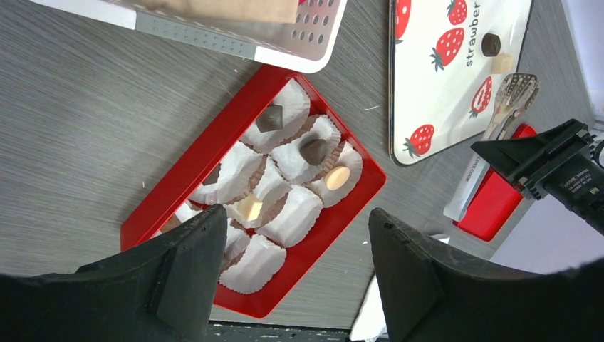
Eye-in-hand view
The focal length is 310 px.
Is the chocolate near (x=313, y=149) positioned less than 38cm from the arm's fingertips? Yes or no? Yes.
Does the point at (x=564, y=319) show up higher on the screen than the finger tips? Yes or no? No.
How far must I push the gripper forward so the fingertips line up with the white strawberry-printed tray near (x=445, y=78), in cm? About 31.1cm.
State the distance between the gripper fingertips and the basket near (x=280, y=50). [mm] About 151mm.
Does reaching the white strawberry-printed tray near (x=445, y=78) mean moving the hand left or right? Right.
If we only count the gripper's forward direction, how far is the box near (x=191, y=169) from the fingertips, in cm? About 10.6cm.
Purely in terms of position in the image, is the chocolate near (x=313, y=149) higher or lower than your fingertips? Higher.
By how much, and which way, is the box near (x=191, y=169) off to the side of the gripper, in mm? Left by 101mm.
